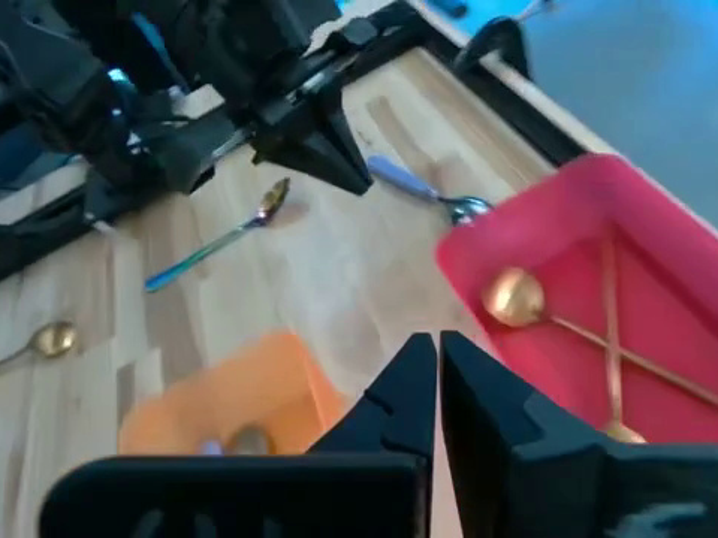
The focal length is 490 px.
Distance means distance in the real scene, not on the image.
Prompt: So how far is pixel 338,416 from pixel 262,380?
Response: 5.6 centimetres.

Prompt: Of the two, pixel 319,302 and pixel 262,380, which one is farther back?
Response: Pixel 319,302.

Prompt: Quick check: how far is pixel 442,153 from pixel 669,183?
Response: 117.2 centimetres.

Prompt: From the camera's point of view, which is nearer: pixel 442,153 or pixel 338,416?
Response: Pixel 338,416.

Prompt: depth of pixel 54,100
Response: 45.6 centimetres.

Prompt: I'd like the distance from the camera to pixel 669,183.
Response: 129.1 centimetres.

